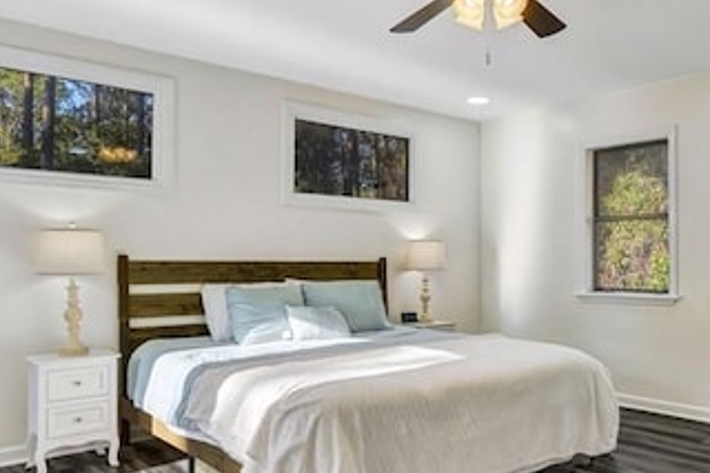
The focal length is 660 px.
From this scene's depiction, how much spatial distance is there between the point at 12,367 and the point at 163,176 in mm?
1467

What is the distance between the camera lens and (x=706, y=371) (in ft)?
14.6

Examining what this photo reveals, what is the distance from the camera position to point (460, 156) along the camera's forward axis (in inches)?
251

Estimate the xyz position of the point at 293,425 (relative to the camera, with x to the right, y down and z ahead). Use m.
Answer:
(-0.23, 0.77, 2.76)

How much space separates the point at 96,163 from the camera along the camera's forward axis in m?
4.65

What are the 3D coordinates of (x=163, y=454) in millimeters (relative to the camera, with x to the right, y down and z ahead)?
(-1148, 1364, 4401)

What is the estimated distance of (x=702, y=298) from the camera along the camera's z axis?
4.48m

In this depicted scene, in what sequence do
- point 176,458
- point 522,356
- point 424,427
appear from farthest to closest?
point 176,458 → point 522,356 → point 424,427

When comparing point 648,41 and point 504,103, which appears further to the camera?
point 504,103

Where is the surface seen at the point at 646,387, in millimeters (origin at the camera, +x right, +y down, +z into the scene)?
(2314, 1199, 4849)

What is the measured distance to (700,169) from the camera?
453 centimetres

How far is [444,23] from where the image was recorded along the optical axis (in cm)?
386

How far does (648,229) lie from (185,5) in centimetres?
366

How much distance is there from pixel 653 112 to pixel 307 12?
280cm

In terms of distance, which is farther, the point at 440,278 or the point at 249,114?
the point at 440,278

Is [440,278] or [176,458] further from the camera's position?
[440,278]

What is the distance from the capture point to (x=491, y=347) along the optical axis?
12.9 ft

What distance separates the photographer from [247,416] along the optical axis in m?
2.99

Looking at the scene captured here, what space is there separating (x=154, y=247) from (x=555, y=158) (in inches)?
131

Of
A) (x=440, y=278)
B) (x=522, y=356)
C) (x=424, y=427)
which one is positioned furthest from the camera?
(x=440, y=278)

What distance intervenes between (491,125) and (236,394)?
4.16m

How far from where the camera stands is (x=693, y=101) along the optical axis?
4581mm

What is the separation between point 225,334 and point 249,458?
6.08 feet
